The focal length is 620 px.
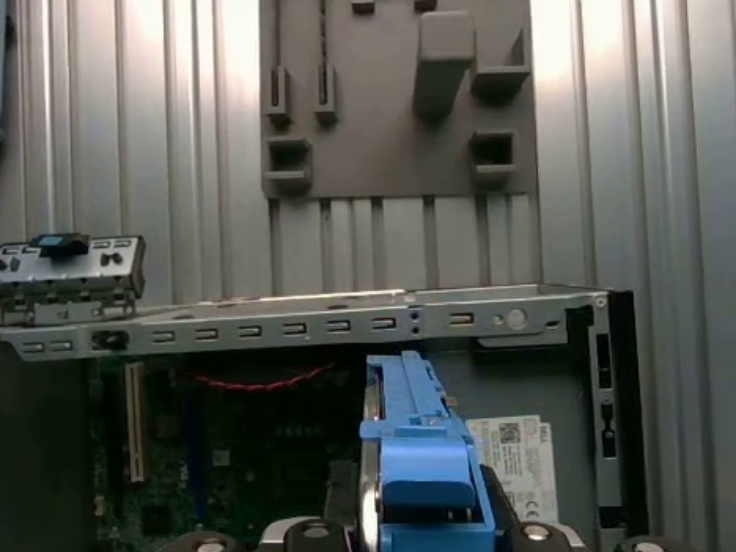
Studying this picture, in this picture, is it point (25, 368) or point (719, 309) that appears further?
point (719, 309)

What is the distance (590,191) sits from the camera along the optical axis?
1.540 ft

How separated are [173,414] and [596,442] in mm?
302

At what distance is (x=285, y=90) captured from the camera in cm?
45.6

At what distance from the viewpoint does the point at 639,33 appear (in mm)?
466

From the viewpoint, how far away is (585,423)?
0.314m

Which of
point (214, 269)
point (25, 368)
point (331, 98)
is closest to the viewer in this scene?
point (25, 368)

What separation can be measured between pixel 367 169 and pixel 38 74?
0.914 feet

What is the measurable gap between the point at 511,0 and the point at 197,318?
1.106 ft

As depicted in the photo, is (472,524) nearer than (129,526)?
Yes

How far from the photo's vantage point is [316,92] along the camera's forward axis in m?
0.450

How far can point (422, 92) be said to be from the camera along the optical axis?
418 mm

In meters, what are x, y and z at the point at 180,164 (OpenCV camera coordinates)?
(-0.148, -0.088, 0.485)

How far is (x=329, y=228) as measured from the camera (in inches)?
18.98

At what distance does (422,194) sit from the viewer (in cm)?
47.0

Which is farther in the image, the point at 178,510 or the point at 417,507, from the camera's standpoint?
the point at 178,510

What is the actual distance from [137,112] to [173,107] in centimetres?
3.0

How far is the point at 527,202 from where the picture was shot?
47.0cm

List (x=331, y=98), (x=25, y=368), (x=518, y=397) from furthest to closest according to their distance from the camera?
(x=331, y=98) → (x=25, y=368) → (x=518, y=397)

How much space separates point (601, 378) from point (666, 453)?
0.214 meters

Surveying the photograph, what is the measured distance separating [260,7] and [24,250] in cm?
25.5

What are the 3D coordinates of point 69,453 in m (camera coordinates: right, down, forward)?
(-0.209, 0.125, 0.438)

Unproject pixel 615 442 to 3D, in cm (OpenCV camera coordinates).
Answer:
(12.0, 8.1, 30.4)
